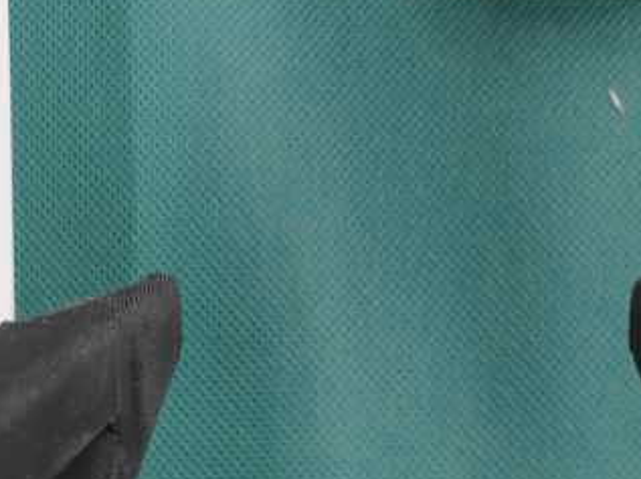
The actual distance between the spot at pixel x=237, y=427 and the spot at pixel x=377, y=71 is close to 69 millimetres.
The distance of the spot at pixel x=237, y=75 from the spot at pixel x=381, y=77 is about 26 millimetres.
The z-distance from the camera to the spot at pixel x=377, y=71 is 234 millimetres.
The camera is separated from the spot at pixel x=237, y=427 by 228 millimetres.
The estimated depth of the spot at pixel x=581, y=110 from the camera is 233 millimetres.
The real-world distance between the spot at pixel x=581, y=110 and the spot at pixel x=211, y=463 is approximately 92 millimetres.
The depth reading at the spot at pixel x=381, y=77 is 234 millimetres.
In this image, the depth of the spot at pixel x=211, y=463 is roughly 227 millimetres.
